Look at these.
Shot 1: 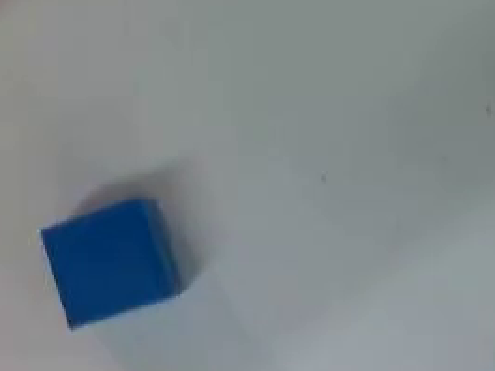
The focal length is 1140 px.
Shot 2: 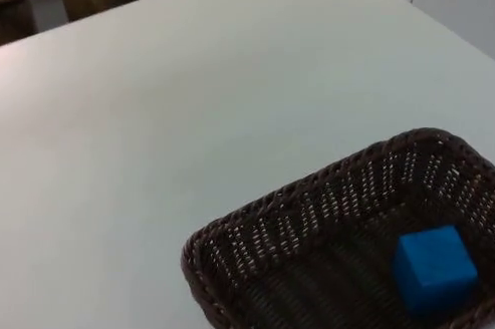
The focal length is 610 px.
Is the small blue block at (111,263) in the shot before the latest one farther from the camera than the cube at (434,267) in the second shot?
No
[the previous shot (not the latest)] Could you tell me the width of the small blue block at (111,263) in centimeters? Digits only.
3.2
